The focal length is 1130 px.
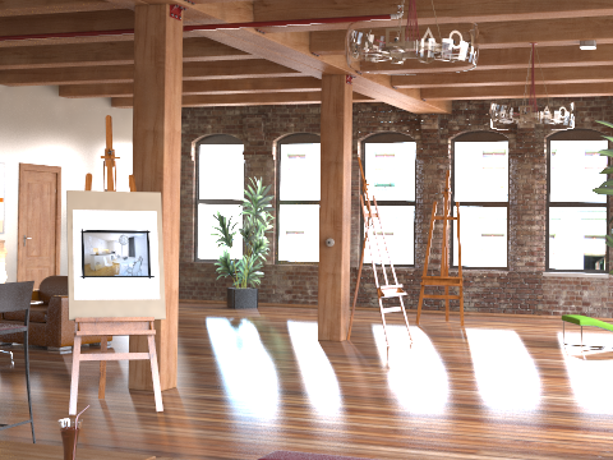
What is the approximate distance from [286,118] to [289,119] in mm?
49

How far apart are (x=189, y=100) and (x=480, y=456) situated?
1122 cm

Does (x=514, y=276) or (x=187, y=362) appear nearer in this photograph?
(x=187, y=362)

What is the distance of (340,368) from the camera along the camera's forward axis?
10.6 metres

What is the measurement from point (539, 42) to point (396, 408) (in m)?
4.29

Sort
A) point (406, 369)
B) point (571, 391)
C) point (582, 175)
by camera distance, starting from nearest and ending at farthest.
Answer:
point (571, 391) → point (406, 369) → point (582, 175)

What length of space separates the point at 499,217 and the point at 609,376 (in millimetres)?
7187

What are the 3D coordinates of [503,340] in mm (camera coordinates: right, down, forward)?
(2347, 1313, 13541)

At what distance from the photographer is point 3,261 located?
45.3 feet

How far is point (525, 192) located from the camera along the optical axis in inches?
675

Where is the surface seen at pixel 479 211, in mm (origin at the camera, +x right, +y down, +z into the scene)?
(2675, -289, 17561)

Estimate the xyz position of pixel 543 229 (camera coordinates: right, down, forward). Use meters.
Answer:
(3.57, -0.01, 17.12)

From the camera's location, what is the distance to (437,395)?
9.05 meters

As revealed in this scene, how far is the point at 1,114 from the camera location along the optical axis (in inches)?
586

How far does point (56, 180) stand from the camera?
53.0ft

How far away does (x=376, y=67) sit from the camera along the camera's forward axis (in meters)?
7.20

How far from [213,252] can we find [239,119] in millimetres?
2296

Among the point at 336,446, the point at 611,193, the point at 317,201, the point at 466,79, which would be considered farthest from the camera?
the point at 317,201

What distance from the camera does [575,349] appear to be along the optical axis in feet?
41.6

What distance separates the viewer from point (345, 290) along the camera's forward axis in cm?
1320

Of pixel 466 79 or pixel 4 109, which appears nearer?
pixel 466 79

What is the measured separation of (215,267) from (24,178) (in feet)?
14.6

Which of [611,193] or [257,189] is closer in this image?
[611,193]
